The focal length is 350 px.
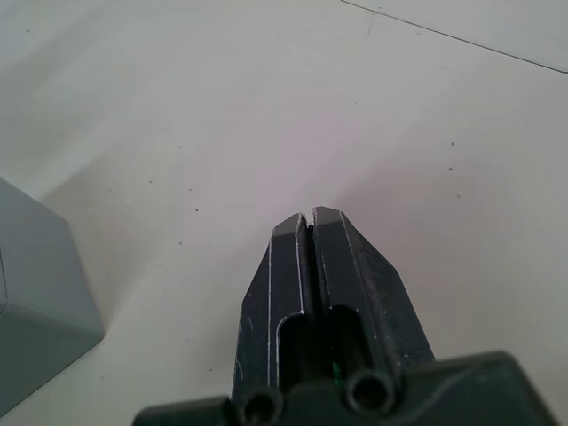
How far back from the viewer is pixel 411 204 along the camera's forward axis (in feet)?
0.370

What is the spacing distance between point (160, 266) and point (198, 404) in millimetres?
79

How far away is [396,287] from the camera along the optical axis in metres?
0.065

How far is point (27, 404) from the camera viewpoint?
0.111 m

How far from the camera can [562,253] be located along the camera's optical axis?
99mm

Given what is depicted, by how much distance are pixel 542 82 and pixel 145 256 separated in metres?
0.173

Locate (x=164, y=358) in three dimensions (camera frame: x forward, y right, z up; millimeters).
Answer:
(108, -38, -47)

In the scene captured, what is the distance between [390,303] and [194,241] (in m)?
0.087

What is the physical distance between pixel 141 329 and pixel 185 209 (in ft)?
0.160

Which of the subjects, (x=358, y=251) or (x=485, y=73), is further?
(x=485, y=73)

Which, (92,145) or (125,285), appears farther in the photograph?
(92,145)

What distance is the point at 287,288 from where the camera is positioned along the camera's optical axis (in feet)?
0.215

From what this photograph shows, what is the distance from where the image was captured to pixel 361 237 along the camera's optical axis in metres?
0.080

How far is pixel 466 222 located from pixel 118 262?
12.6 centimetres

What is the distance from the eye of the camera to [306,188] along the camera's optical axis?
126 millimetres

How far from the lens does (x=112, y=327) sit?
0.389 feet

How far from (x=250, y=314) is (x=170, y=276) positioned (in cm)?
6.9

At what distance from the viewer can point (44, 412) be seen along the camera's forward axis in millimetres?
109

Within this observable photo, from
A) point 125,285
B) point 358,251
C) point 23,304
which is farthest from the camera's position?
point 125,285

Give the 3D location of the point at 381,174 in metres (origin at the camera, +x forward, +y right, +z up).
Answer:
(0.123, 0.034, 0.013)

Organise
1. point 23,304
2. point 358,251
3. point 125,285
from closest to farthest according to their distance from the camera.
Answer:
point 358,251
point 23,304
point 125,285

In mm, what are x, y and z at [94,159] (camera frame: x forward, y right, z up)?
(176, -98, 26)
